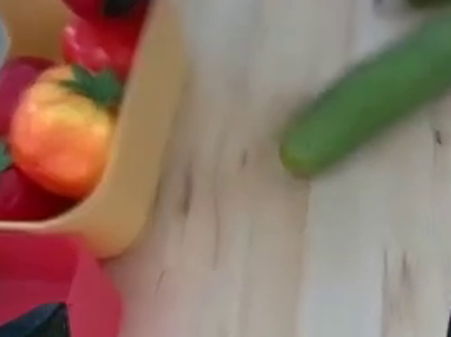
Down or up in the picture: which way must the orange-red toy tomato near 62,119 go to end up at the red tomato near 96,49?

Up

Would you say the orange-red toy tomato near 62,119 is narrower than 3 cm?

No

